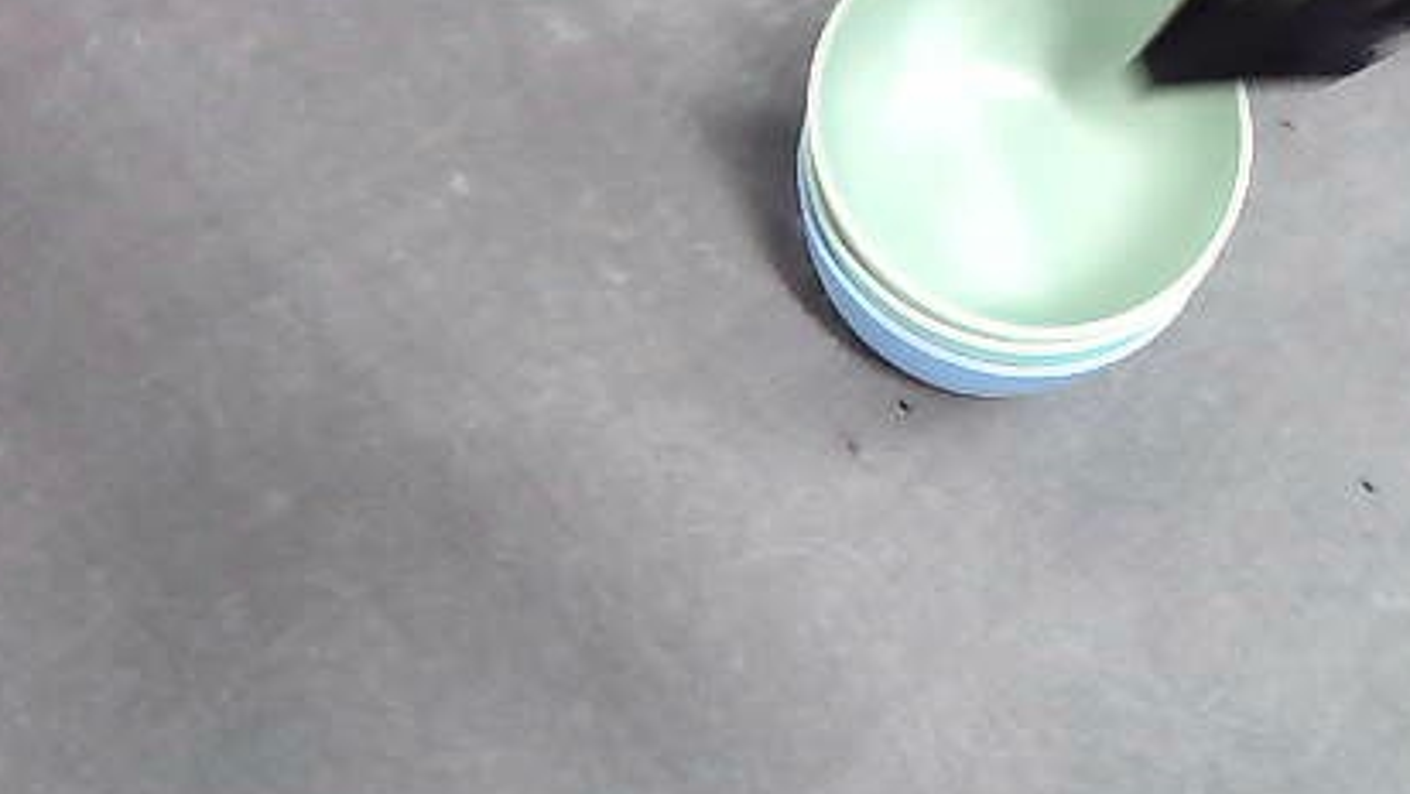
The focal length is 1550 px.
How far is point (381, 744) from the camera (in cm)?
46.7
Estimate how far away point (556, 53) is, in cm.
55.8
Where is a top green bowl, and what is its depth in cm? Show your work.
Pixel: (1045, 200)
Endpoints: (809, 128), (1247, 128)
Span in the image = 1247 - 809 = 438 px
Actual span ~ 13.8 cm
Distance = focal length * actual span / span in the image = 1550 * 13.8 / 438 = 48.8 cm
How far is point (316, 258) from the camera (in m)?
0.519
